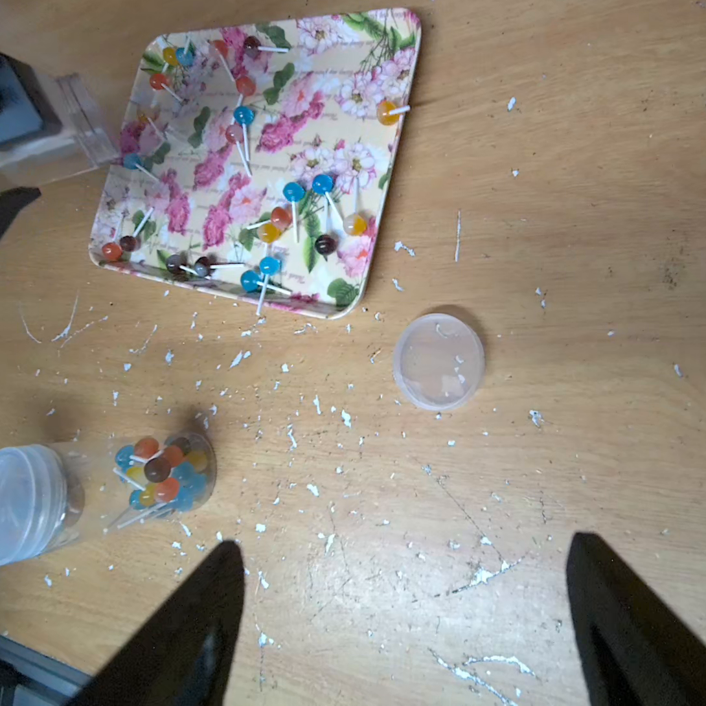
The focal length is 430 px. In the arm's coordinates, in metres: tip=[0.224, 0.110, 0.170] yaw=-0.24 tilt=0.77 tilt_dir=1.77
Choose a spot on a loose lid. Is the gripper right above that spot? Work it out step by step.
Loose lid: pixel (439, 361)
Spot straight below the gripper: (514, 475)
Offset right in the image ≈ -0.042 m
Offset up in the image ≈ 0.061 m
Image right, in the arm's axes = (cos(yaw), sin(yaw)) = (cos(-0.24), sin(-0.24)) = (0.971, -0.238)
Image up, in the arm's axes = (-sin(yaw), cos(yaw)) = (0.238, 0.971)
Move = offset right × image right + offset up × image up = -0.042 × (0.971, -0.238) + 0.061 × (0.238, 0.971) = (-0.026, 0.069) m
Target = tip + move = (0.224, 0.110) + (-0.026, 0.069) = (0.198, 0.179) m
Distance to move = √((-0.026)² + 0.069²) = 0.074 m
Lined up (within 0.02 m)? 0.074 ≥ 0.02, so no
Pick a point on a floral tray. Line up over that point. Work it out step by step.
Floral tray: pixel (340, 150)
Spot straight below the gripper: (514, 475)
Offset right in the image ≈ -0.114 m
Offset up in the image ≈ 0.210 m
Image right, in the arm's axes = (cos(yaw), sin(yaw)) = (cos(-0.24), sin(-0.24)) = (0.971, -0.238)
Image up, in the arm's axes = (-sin(yaw), cos(yaw)) = (0.238, 0.971)
Move = offset right × image right + offset up × image up = -0.114 × (0.971, -0.238) + 0.210 × (0.238, 0.971) = (-0.061, 0.231) m
Target = tip + move = (0.224, 0.110) + (-0.061, 0.231) = (0.163, 0.341) m
Distance to move = √((-0.061)² + 0.231²) = 0.239 m
Lined up before moving (within 0.02 m)? 0.239 ≥ 0.02, so no
